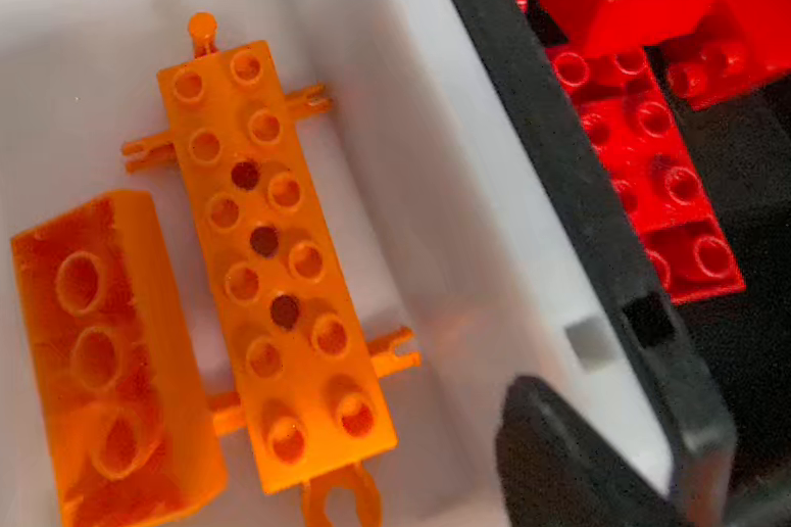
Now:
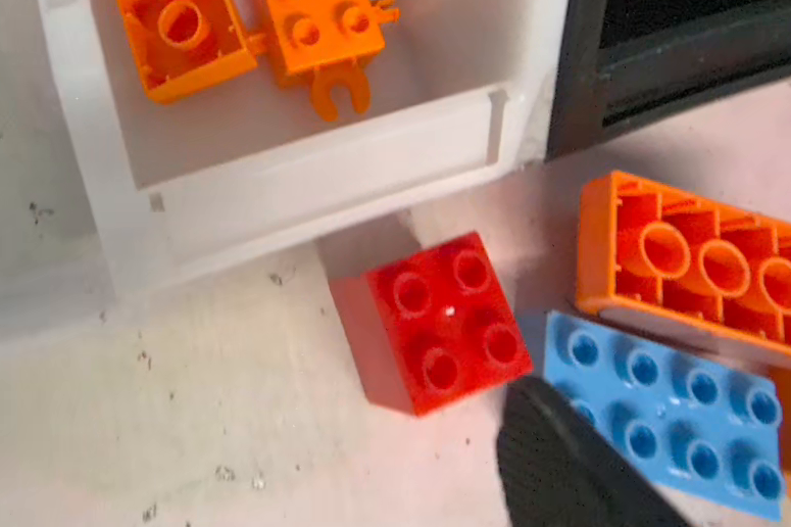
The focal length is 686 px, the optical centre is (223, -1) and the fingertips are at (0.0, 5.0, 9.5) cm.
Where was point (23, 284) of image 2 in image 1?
out of view
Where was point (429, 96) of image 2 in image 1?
[473, 489]
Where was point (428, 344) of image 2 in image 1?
out of view
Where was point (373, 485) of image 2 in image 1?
out of view
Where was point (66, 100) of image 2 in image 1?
out of view
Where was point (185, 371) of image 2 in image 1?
out of view
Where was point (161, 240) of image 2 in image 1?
out of view
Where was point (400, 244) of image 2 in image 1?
out of view
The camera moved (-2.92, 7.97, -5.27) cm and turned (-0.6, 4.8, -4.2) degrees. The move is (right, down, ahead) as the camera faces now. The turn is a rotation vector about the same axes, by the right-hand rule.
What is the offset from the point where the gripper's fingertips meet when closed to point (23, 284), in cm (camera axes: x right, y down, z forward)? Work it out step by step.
In image 1: out of view, so can't triangulate
Depth by eye ~ 19.4 cm
Right of the camera ~ -5.6 cm
Down from the camera ~ 7.5 cm
From the fingertips = (right, down, depth) - fingertips = (-5.6, 7.5, 19.4) - (0.0, 5.0, 9.5) = (-5.6, 2.5, 9.9) cm
Would the fingertips close on that exact spot? no
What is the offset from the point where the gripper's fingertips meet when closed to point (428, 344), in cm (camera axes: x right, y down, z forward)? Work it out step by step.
In image 1: out of view, so can't triangulate
Depth by eye ~ 16.1 cm
Right of the camera ~ 4.8 cm
Down from the camera ~ 7.5 cm
From the fingertips = (right, down, depth) - fingertips = (4.8, 7.5, 16.1) - (0.0, 5.0, 9.5) = (4.8, 2.5, 6.6) cm
Would the fingertips close on that exact spot? no
